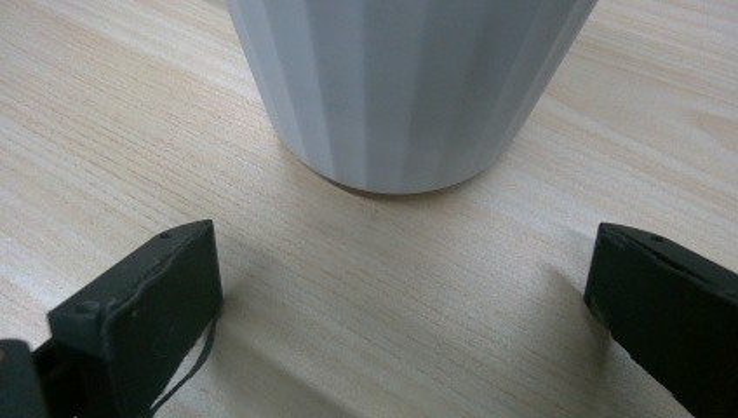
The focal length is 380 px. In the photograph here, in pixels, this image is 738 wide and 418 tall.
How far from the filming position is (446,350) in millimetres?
94

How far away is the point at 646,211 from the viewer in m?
0.111

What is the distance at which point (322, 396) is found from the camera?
0.293 feet

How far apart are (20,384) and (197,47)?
130mm

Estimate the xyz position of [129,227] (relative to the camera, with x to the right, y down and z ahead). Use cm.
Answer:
(-6.9, 0.5, 10.9)

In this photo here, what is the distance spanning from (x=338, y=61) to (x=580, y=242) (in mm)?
84

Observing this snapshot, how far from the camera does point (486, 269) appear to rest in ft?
0.339

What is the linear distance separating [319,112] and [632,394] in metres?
0.098

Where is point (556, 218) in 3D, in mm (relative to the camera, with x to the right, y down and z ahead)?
(55, 3, 110)

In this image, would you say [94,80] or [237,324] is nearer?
[237,324]

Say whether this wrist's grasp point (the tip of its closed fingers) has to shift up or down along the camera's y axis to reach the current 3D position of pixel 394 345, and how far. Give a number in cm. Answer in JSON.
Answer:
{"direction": "down", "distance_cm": 2.8}

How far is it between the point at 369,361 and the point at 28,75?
0.512 feet

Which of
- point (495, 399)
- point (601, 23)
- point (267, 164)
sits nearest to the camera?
point (495, 399)

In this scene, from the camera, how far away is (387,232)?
108 millimetres

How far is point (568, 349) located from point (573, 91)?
0.288ft

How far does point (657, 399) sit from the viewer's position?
89 millimetres

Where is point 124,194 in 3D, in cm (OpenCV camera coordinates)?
(-7.4, -0.4, 11.4)

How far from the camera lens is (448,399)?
0.089 m

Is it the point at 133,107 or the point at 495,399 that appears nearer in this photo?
the point at 495,399

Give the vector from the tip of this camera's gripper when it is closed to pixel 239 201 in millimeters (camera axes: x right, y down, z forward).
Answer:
(-47, -9, 1)

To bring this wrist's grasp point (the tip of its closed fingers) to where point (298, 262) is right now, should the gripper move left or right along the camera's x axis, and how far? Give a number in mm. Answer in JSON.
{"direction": "left", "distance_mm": 28}

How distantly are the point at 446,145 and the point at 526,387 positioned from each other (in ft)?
0.200

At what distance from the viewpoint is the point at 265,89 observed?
0.092 m

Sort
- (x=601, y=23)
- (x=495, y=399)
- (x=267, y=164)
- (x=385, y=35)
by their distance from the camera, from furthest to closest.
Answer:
(x=601, y=23) → (x=267, y=164) → (x=495, y=399) → (x=385, y=35)

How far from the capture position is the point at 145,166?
0.119m

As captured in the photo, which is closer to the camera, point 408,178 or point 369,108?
point 369,108

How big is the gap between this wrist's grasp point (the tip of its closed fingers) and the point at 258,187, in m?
0.044
